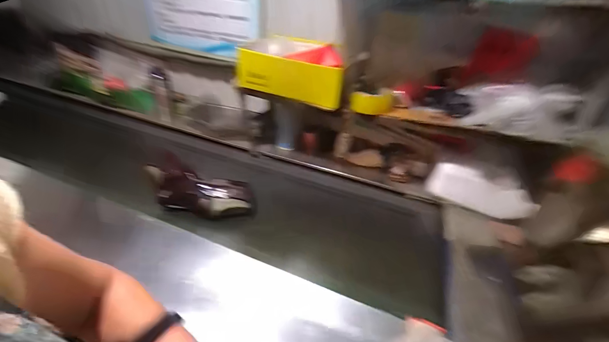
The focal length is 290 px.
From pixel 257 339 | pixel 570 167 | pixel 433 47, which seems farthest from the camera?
pixel 433 47

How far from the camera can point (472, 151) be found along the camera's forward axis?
99.0 centimetres

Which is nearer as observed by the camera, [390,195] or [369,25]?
[369,25]

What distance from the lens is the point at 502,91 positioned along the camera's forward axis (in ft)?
2.51

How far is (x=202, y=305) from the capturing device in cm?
57.8

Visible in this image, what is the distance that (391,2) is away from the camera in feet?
2.26

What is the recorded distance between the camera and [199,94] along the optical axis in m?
1.32

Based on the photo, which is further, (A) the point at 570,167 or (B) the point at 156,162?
(B) the point at 156,162

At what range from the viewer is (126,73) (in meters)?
1.29

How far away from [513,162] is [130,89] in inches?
60.37

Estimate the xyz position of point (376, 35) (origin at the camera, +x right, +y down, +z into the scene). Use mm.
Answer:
(207, -392, 829)

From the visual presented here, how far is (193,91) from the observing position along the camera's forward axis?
133.0 centimetres

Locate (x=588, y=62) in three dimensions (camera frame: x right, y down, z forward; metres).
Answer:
(0.728, -0.278, 0.734)

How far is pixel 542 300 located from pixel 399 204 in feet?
1.39

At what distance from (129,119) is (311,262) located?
1.09 meters

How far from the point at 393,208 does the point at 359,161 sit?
0.26m

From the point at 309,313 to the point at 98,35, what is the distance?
1.62 m

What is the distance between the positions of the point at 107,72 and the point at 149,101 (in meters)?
0.31

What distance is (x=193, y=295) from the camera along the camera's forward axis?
592 mm

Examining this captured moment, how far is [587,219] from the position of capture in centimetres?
67.0

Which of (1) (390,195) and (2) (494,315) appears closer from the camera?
(2) (494,315)

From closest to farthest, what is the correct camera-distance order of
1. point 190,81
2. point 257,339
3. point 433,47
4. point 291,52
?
point 257,339 → point 433,47 → point 291,52 → point 190,81

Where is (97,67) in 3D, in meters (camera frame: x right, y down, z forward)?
(-0.964, -0.480, 1.332)
